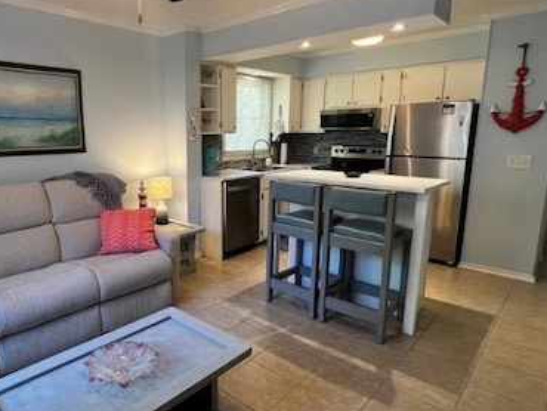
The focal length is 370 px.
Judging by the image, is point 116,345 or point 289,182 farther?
point 289,182

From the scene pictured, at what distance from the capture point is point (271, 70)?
484 centimetres

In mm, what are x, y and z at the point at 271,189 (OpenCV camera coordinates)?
(-55, -127, 3025)

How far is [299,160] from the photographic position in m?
5.70

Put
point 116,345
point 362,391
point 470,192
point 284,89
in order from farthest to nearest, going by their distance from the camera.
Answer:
point 284,89 > point 470,192 > point 362,391 > point 116,345

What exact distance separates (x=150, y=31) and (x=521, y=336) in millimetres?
3989

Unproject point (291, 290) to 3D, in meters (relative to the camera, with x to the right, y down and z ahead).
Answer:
(0.11, 0.66, 3.01)

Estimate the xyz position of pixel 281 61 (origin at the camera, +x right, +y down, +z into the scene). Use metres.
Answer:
(0.04, -1.90, 4.99)

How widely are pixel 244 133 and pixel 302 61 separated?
1.32 m

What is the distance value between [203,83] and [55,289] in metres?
2.76

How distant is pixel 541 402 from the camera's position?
223 centimetres

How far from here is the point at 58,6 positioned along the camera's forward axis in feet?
9.10

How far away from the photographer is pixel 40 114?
2.78m

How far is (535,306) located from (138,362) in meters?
3.21

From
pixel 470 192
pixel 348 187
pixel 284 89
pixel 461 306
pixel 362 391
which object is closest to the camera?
pixel 362 391

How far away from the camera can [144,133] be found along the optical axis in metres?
3.69

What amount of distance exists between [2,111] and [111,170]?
1.08m

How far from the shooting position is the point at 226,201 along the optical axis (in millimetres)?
3944

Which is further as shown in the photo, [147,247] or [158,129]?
[158,129]

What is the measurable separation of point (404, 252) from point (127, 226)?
6.71 ft

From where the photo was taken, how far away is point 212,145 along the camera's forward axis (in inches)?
167

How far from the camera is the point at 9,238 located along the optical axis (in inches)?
92.3

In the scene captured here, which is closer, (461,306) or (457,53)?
(461,306)
